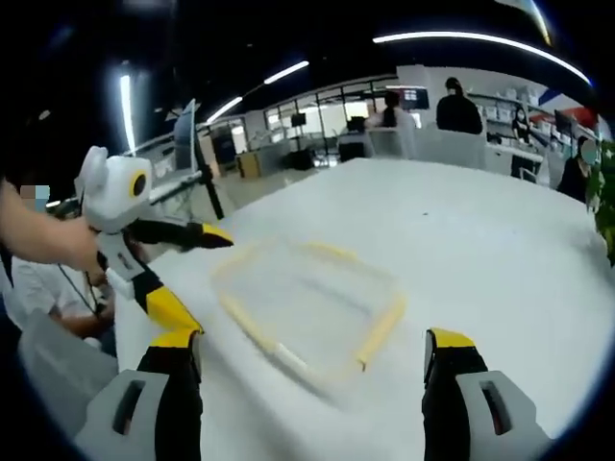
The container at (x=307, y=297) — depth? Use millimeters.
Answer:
About 248 mm from the camera.
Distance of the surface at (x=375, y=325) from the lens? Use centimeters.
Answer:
19.3 cm from the camera.
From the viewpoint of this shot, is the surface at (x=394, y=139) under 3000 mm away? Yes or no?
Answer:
Yes
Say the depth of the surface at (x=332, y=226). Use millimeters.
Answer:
The depth is 400 mm.
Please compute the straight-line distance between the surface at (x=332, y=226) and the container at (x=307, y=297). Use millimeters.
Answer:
It's about 186 mm.
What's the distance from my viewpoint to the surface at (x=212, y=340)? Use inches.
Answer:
About 8.0 in.
